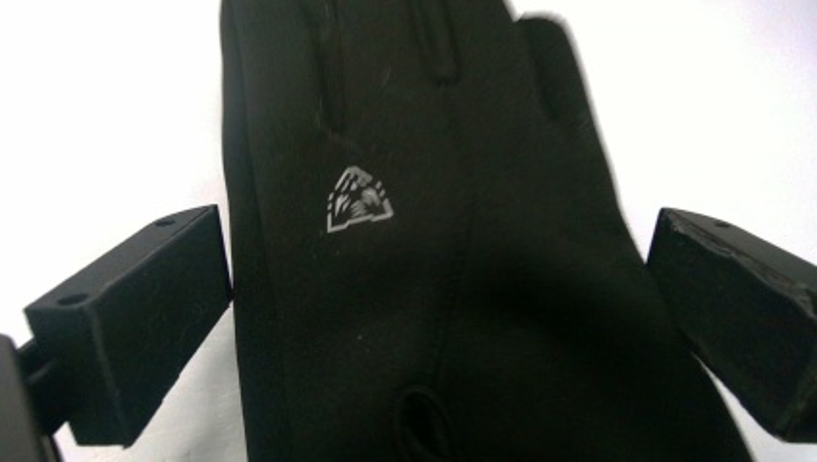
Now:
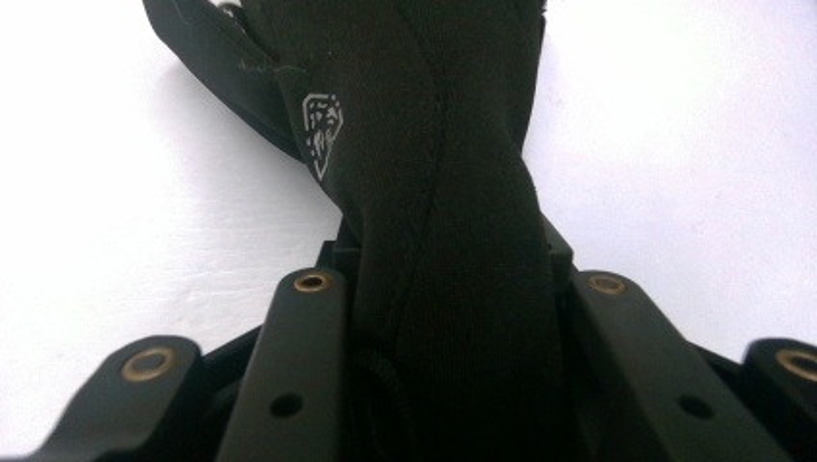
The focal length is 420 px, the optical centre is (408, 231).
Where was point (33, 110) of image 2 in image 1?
[119, 152]
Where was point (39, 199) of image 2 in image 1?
[118, 236]
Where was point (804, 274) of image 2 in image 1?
out of view
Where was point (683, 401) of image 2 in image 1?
on the gripper
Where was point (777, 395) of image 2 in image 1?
on the gripper
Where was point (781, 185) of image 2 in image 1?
out of view
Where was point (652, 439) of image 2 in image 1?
on the gripper
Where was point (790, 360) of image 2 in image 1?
on the gripper
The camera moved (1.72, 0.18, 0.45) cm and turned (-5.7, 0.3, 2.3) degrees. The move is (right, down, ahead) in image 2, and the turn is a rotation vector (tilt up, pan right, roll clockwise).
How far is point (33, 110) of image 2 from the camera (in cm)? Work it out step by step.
Same point in image 1: (119, 152)
Lens distortion: small
Corrected for the turn = (119, 152) rotated by (5.7, -0.3, -2.3) degrees = (105, 120)
Disparity in x = 105 − 33 = 72 px
Pixels from centre = 105 − 408 = -303 px
Depth = (focal length × move right − pixels from centre × move ahead) / disparity = (420 × 1.72 − (-303) × 0.45) / 72 = (722.4 − (-136.35)) / 72 = 858.75 / 72 = 11.9 cm
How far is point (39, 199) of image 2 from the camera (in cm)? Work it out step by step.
Same point in image 1: (118, 236)
Lens distortion: small
Corrected for the turn = (118, 236) rotated by (5.7, -0.3, -2.3) degrees = (114, 206)
Disparity in x = 114 − 39 = 75 px
Pixels from centre = 114 − 408 = -294 px
Depth = (focal length × move right − pixels from centre × move ahead) / disparity = (420 × 1.72 − (-294) × 0.45) / 75 = (722.4 − (-132.3)) / 75 = 854.7 / 75 = 11.4 cm
